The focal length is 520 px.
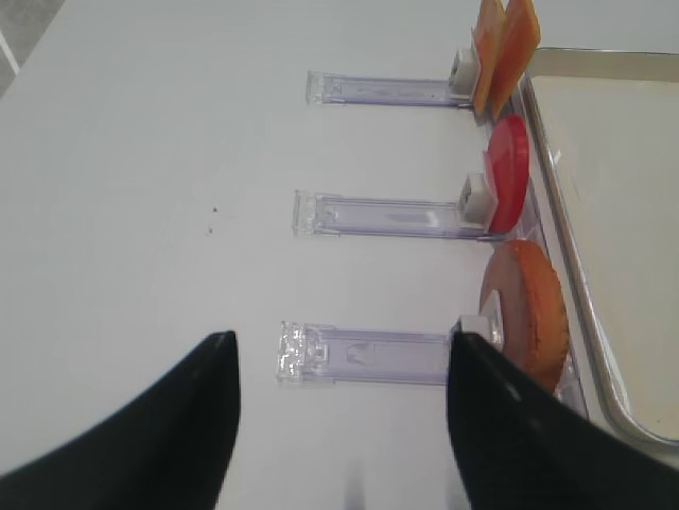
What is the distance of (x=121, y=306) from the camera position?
332 millimetres

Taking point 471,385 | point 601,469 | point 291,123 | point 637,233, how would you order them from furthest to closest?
point 291,123 > point 637,233 > point 471,385 > point 601,469

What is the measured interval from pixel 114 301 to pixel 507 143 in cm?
26.4

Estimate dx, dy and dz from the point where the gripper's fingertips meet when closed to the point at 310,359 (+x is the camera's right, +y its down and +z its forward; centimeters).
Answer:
(-1.9, 4.8, 18.5)

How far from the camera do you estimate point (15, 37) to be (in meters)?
1.81

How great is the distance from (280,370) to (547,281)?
157 mm

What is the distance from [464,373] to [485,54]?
0.34 meters

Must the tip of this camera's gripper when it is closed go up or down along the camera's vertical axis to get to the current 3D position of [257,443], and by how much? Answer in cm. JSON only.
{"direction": "down", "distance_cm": 8.5}

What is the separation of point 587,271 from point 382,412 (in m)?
0.16

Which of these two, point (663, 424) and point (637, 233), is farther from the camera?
point (637, 233)

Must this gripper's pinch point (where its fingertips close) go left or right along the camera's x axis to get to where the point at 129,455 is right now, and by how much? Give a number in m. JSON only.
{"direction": "left", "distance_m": 0.029}

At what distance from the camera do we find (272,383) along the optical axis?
30.0cm

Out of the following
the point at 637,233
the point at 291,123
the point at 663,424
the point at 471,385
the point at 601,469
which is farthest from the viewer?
the point at 291,123

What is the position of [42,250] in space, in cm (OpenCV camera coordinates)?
(-20.5, 1.3, 36.1)

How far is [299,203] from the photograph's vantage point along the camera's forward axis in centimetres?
37.8

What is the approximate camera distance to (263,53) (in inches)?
19.19

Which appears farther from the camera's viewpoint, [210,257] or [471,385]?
[210,257]

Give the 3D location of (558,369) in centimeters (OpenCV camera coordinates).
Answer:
(9.3, 5.9, 22.3)

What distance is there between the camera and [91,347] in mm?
316

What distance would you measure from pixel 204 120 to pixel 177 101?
0.04 meters

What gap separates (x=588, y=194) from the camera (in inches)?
14.57

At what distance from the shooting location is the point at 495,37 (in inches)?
14.67

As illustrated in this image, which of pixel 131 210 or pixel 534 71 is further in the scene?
pixel 534 71

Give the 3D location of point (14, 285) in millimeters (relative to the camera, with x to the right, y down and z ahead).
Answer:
(-215, 36, 345)

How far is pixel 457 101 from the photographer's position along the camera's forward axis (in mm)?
440

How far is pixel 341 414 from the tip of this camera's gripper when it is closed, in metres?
0.18

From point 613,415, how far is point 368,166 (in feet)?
0.75
